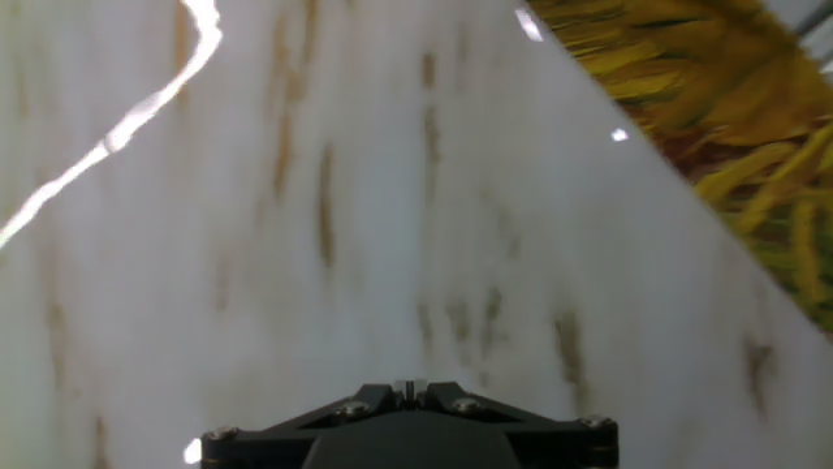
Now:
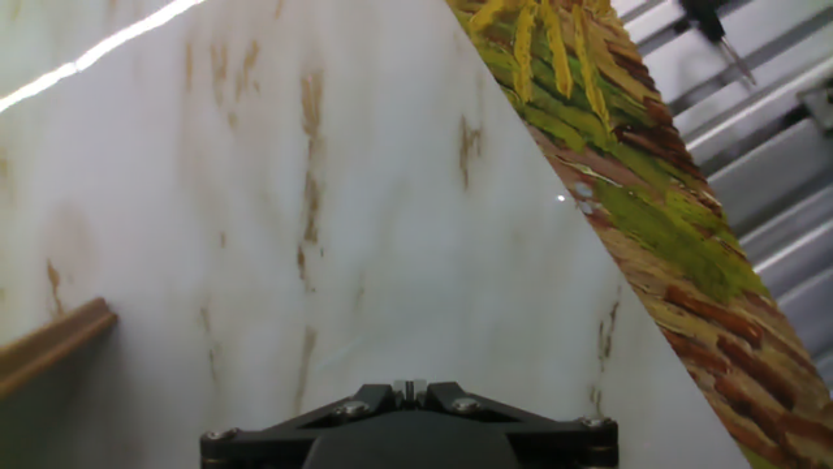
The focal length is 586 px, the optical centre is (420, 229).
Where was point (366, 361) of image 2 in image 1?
out of view
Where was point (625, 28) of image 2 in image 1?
out of view
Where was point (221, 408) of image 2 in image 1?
out of view
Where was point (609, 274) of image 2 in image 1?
out of view
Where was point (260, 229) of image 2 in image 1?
out of view
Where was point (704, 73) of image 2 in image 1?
out of view
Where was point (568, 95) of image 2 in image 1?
out of view
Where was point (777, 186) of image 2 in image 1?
out of view
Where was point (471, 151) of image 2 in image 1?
[771, 371]
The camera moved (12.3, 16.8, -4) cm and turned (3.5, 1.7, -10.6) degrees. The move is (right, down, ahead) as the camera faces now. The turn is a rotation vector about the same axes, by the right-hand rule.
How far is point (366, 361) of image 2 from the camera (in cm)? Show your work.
Same point in image 1: out of view, so can't triangulate
Estimated depth ≈ 33.5 cm
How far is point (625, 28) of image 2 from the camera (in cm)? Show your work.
Same point in image 1: out of view, so can't triangulate
Estimated depth ≈ 34.8 cm
